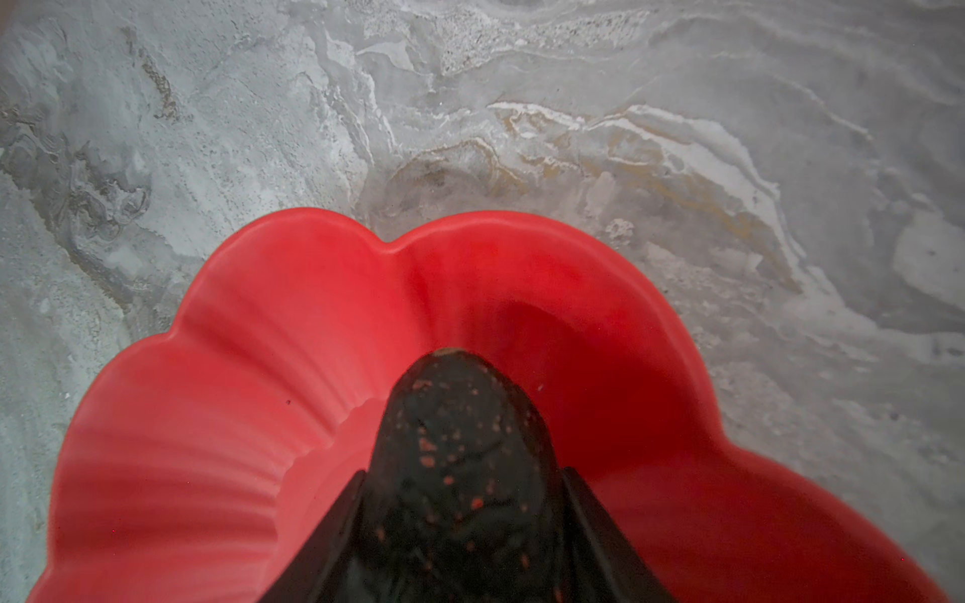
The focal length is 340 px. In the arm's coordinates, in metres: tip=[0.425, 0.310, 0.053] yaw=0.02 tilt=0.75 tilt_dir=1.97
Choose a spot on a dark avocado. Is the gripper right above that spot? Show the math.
Dark avocado: pixel (459, 417)
Where the gripper would land: (456, 487)
Error right in the picture: about 0.008 m
Error up in the picture: about 0.020 m
Picture right, in the arm's axes = (cos(yaw), sin(yaw)) = (cos(0.02), sin(0.02)) = (1.000, 0.020)
Picture up, in the arm's axes = (-sin(yaw), cos(yaw)) = (-0.020, 1.000)
Move = error right * picture right + error up * picture up = 0.008 * (1.000, 0.020) + 0.020 * (-0.020, 1.000) = (0.008, 0.020) m
Target = tip + move = (0.425, 0.310) + (0.008, 0.020) = (0.433, 0.330) m
Length of the move = sqrt(0.008^2 + 0.020^2) = 0.022 m
Lined up (within 0.02 m)? 0.022 >= 0.02, so no
